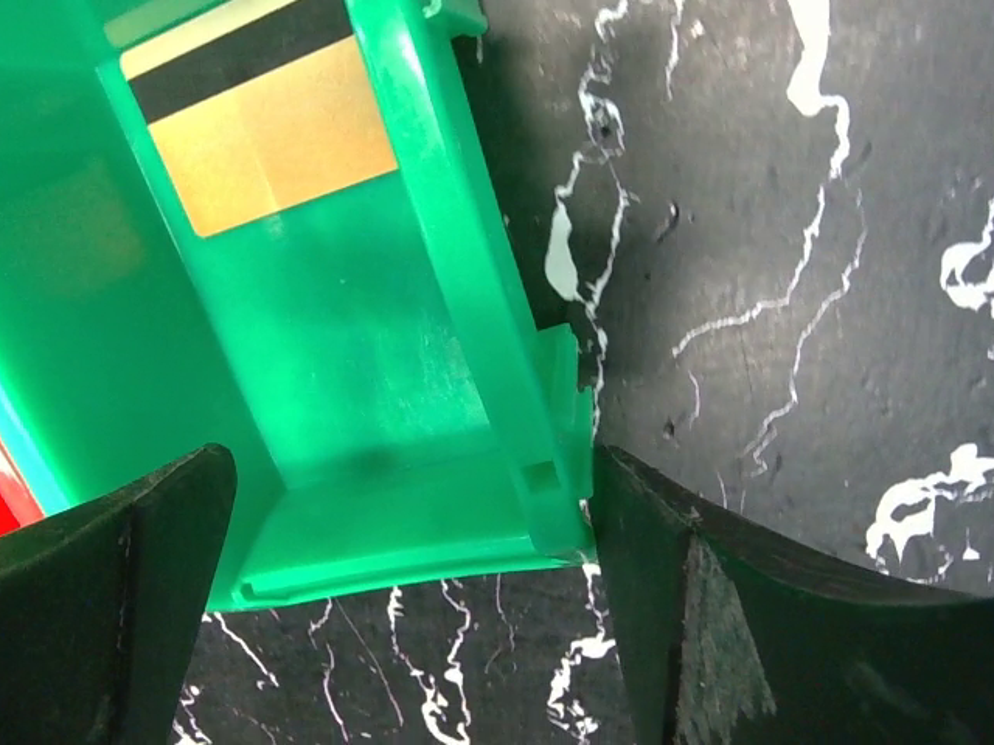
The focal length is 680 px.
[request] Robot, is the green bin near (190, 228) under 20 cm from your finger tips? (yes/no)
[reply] yes
